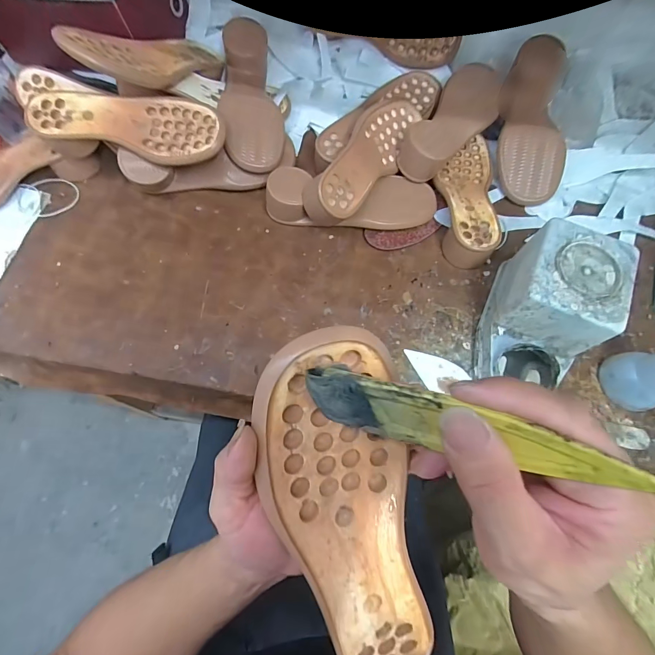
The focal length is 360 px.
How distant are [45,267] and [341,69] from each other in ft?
1.747

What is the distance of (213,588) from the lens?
0.244m

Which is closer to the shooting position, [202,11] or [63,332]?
[63,332]

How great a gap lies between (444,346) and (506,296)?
94 millimetres

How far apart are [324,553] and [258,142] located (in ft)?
1.660

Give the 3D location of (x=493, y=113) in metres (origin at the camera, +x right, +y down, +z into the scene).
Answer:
(0.253, -0.326, 0.545)

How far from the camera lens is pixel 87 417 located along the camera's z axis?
1.089 m

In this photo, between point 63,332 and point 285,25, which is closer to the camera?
point 63,332

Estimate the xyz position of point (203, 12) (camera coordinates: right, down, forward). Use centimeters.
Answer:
(-19.6, -49.6, 56.1)

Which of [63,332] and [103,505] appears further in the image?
[103,505]

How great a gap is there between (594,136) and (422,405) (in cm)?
62.8

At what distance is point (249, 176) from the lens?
0.523 m

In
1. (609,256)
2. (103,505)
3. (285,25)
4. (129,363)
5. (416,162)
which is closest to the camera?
(609,256)

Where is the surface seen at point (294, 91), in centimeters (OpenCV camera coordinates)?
(-5.2, -37.8, 57.0)

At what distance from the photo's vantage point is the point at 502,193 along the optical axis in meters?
0.546

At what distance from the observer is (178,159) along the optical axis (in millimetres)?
473

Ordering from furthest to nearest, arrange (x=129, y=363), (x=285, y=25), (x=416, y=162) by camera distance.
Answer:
(x=285, y=25) → (x=416, y=162) → (x=129, y=363)

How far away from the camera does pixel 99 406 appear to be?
1098mm

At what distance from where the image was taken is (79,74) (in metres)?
0.571

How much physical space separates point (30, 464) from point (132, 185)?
986mm

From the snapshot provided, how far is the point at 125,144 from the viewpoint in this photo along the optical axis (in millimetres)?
463

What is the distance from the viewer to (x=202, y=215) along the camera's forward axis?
0.521 meters

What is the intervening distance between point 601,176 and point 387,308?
410mm
